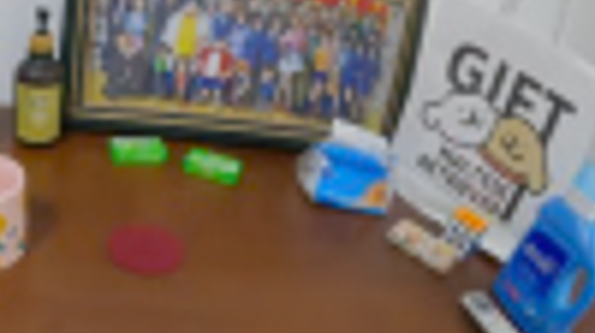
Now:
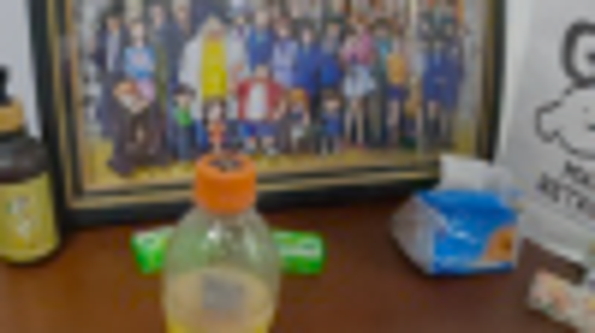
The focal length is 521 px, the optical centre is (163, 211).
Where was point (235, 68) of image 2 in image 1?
[201, 38]
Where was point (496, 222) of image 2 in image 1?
[374, 177]
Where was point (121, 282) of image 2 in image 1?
[97, 169]
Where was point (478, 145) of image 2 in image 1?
[383, 127]
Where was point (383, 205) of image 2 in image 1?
[293, 151]
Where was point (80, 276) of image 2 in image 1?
[70, 160]
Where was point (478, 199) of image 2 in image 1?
[361, 156]
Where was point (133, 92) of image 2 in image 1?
[128, 42]
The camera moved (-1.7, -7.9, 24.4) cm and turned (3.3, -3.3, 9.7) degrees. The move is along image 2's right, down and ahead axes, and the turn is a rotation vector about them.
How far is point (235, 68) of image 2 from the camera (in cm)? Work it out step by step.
In image 1: (201, 38)
Lens distortion: too large to triangulate
Depth ≈ 56.7 cm
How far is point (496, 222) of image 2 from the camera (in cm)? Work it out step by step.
In image 1: (374, 177)
Lens distortion: too large to triangulate
Depth ≈ 48.8 cm
